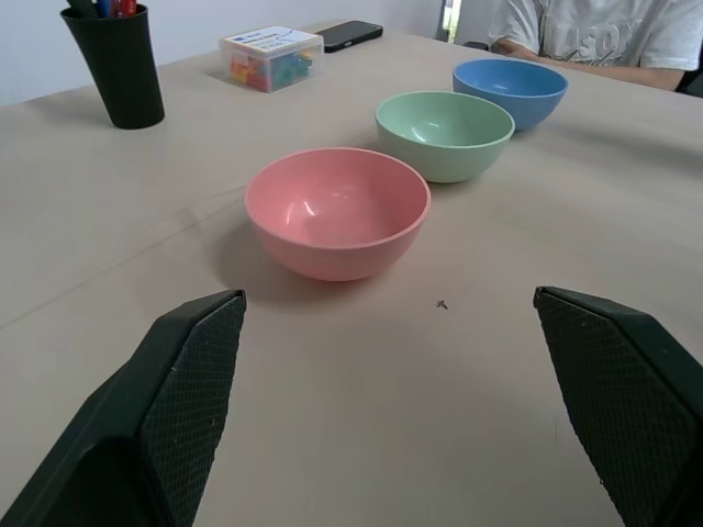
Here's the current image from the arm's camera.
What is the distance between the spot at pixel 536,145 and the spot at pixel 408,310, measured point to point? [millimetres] 307 millimetres.
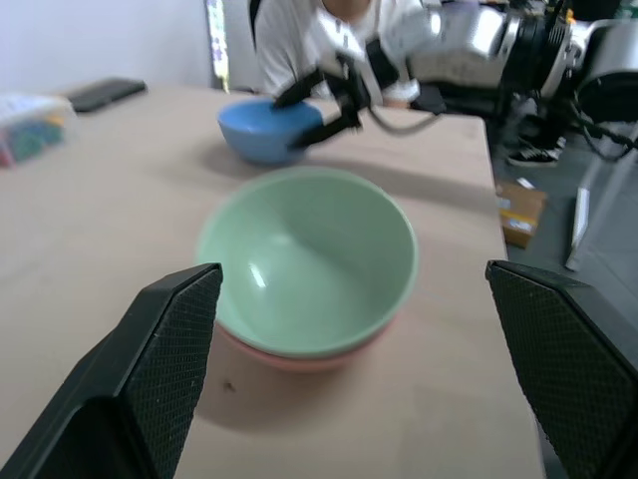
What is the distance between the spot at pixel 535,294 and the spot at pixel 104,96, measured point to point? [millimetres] 806 millimetres.
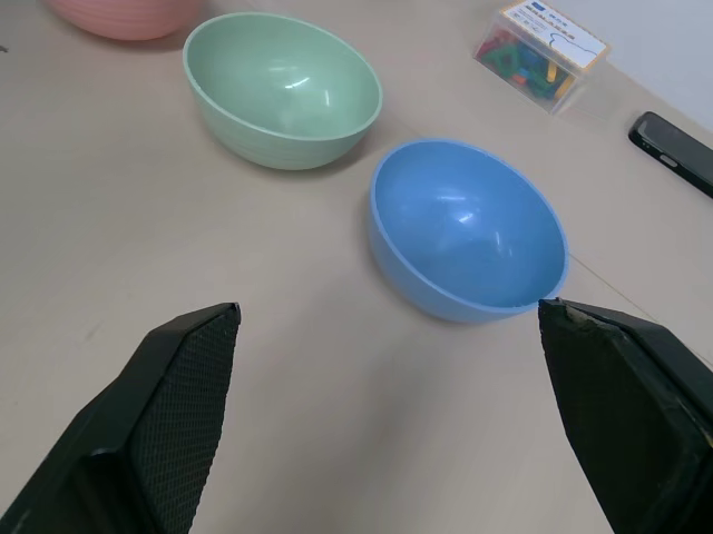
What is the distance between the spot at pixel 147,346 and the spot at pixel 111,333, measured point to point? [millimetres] 173 millimetres.
